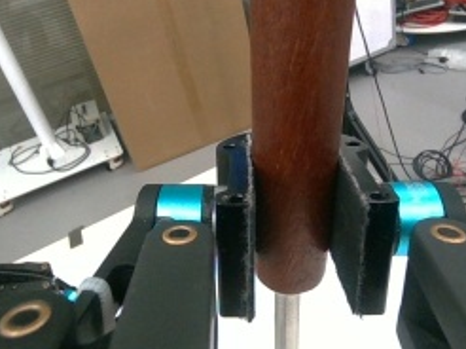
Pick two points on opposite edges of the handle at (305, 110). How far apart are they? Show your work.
Physical span ≈ 1.9 cm
Opposite edges: (252, 110), (343, 110)
Span in pixels = 343 - 252 = 91 px
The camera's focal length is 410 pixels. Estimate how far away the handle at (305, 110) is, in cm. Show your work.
Distance from the camera = focal length × physical span / span in pixels = 410 × 1.9 / 91 = 8.6 cm
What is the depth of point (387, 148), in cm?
184.9
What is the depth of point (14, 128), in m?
2.48
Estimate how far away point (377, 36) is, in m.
2.48
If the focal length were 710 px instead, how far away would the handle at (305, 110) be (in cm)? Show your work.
Distance from the camera = focal length × physical span / span in pixels = 710 × 1.9 / 91 = 14.8 cm
